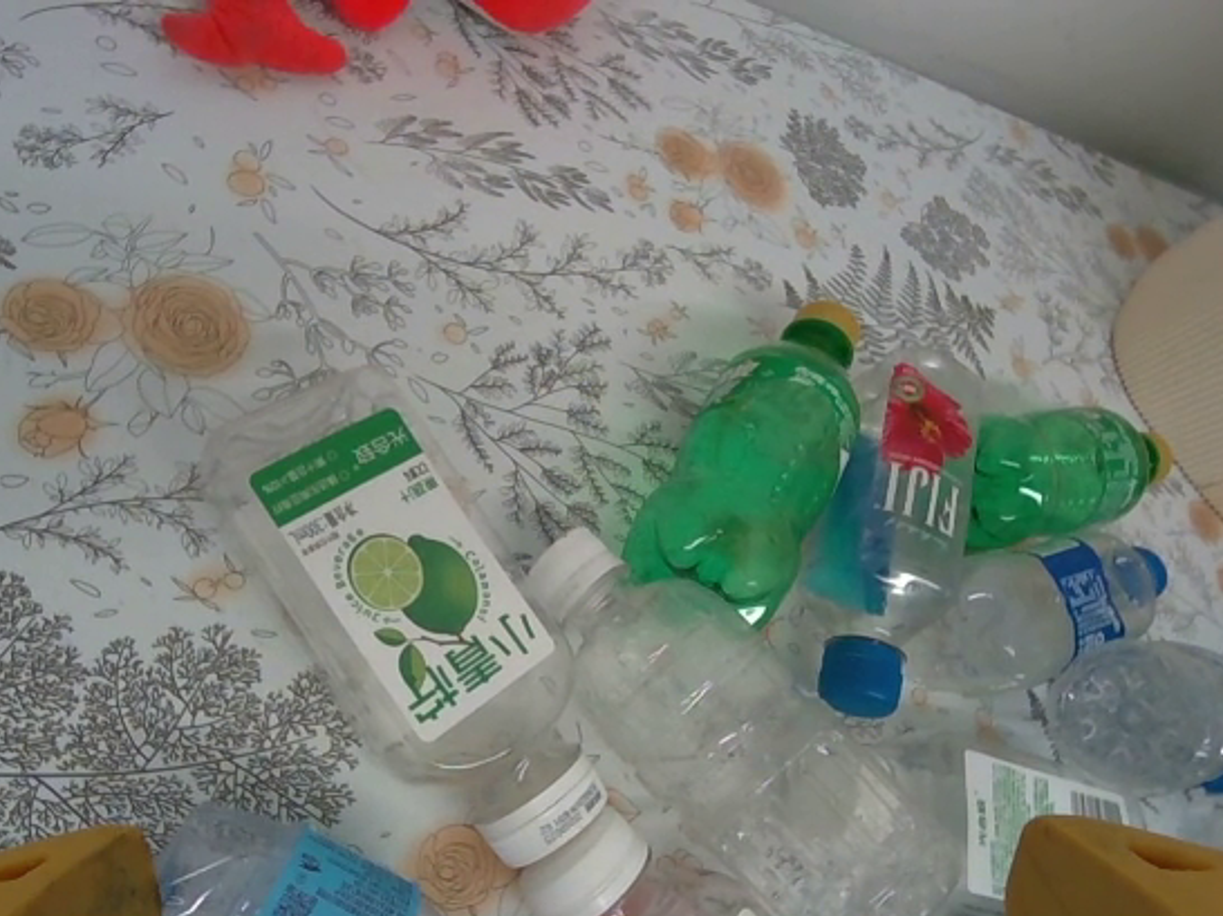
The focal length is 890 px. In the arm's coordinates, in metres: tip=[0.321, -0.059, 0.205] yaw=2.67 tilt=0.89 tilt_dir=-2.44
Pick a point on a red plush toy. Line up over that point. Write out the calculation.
Red plush toy: pixel (238, 32)
Where the gripper would land: (329, 870)
Error right in the image ≈ -0.053 m
Error up in the image ≈ 0.293 m
Image right, in the arm's axes = (cos(yaw), sin(yaw)) = (cos(2.67), sin(2.67)) = (-0.891, 0.454)
Image up, in the arm's axes = (-sin(yaw), cos(yaw)) = (-0.454, -0.891)
Move = error right × image right + error up × image up = -0.053 × (-0.891, 0.454) + 0.293 × (-0.454, -0.891) = (-0.086, -0.285) m
Target = tip + move = (0.321, -0.059) + (-0.086, -0.285) = (0.235, -0.344) m
Distance to move = √((-0.086)² + (-0.285)²) = 0.298 m
Lined up before moving (within 0.02 m)? 0.298 ≥ 0.02, so no
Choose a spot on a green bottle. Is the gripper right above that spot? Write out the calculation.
Green bottle: pixel (740, 502)
Where the gripper would land: (329, 870)
Error right in the image ≈ 0.131 m
Error up in the image ≈ 0.120 m
Image right, in the arm's axes = (cos(yaw), sin(yaw)) = (cos(2.67), sin(2.67)) = (-0.891, 0.454)
Image up, in the arm's axes = (-sin(yaw), cos(yaw)) = (-0.454, -0.891)
Move = error right × image right + error up × image up = 0.131 × (-0.891, 0.454) + 0.120 × (-0.454, -0.891) = (-0.171, -0.047) m
Target = tip + move = (0.321, -0.059) + (-0.171, -0.047) = (0.150, -0.106) m
Distance to move = √((-0.171)² + (-0.047)²) = 0.177 m
Lined up (within 0.02 m)? 0.177 ≥ 0.02, so no
